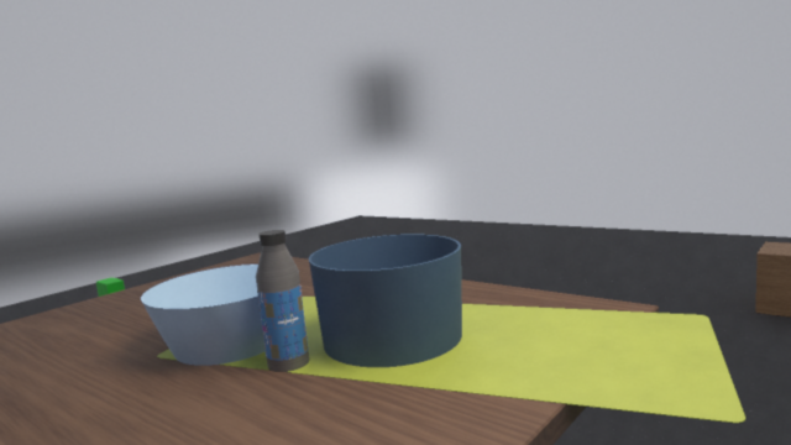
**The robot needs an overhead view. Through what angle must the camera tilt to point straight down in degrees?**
approximately 80°

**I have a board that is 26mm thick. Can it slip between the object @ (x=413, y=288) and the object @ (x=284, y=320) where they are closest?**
no

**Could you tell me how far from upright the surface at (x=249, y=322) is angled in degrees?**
approximately 18°

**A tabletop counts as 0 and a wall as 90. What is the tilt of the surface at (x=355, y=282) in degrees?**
approximately 88°

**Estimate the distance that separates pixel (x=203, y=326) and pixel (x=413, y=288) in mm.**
approximately 254mm

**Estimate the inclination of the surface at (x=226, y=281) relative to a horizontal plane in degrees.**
approximately 73°

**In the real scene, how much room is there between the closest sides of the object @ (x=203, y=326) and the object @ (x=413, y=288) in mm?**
approximately 32mm

